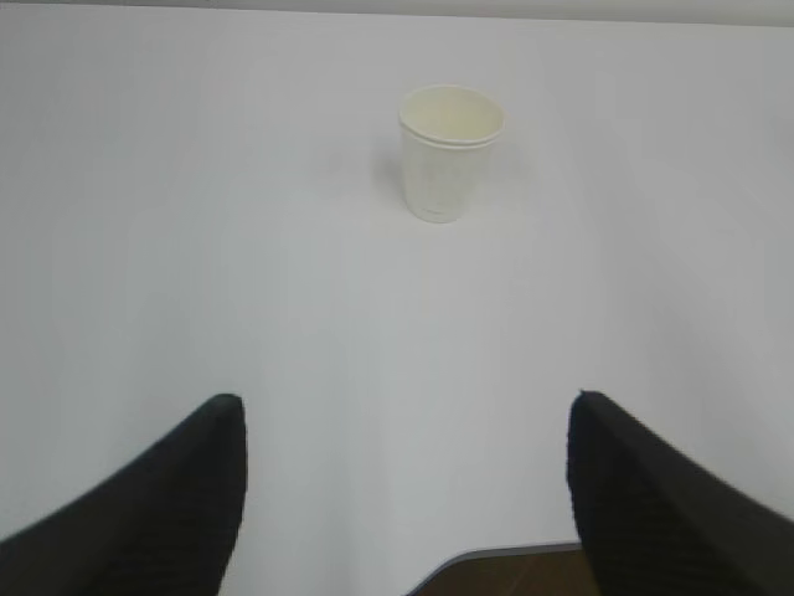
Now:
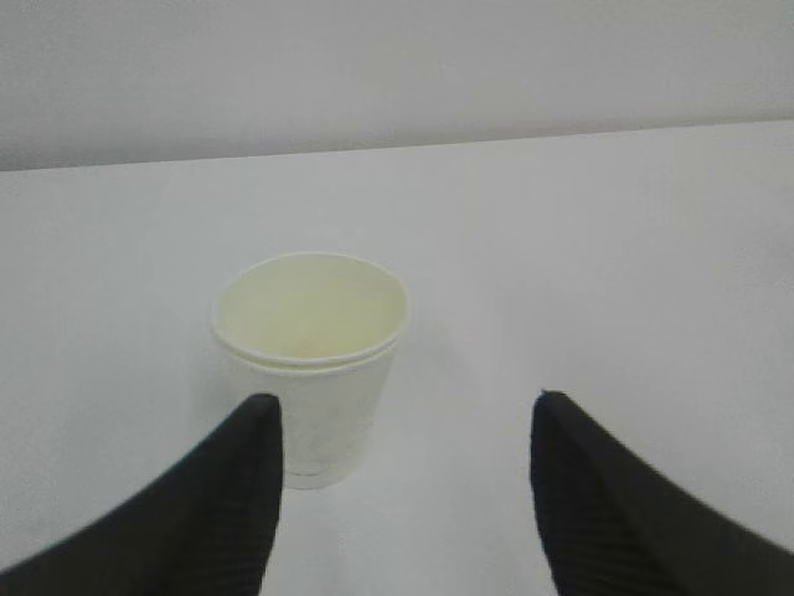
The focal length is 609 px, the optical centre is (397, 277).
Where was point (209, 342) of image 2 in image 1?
[381, 138]
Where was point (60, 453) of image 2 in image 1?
[304, 182]
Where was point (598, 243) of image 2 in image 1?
[660, 113]
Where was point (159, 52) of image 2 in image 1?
out of view
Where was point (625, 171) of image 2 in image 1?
[709, 59]
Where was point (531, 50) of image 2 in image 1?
out of view
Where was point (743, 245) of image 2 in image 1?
[777, 129]
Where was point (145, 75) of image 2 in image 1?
out of view
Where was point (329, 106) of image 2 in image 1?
out of view
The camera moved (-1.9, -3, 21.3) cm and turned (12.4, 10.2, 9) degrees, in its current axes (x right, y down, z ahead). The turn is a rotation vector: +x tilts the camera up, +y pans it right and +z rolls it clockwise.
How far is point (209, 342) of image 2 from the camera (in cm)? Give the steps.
Same point in image 1: (381, 138)
Lens distortion: small
Corrected for the turn = (381, 138) rotated by (-12.4, -10.2, -9) degrees = (261, 283)
Disparity in y = 283 − 342 = -59 px
Pixels from centre = 283 − 277 = 6 px
Depth = (focal length × move down − pixels from centre × move ahead) ÷ disparity = (609 × (-3) − 6 × 21.3) ÷ (-59) = (-1827 − 127.8) ÷ (-59) = -1954.8 ÷ (-59) = 33.1 cm
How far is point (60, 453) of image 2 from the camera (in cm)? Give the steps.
Same point in image 1: (304, 182)
Lens distortion: small
Corrected for the turn = (304, 182) rotated by (-12.4, -10.2, -9) degrees = (186, 338)
Disparity in x = 186 − 60 = 126 px
Pixels from centre = 186 − 397 = -211 px
Depth = (focal length × move right − pixels from centre × move ahead) ÷ disparity = (609 × (-1.9) − (-211) × 21.3) ÷ 126 = (-1157.1 − (-4494.3)) ÷ 126 = 3337.2 ÷ 126 = 26.5 cm
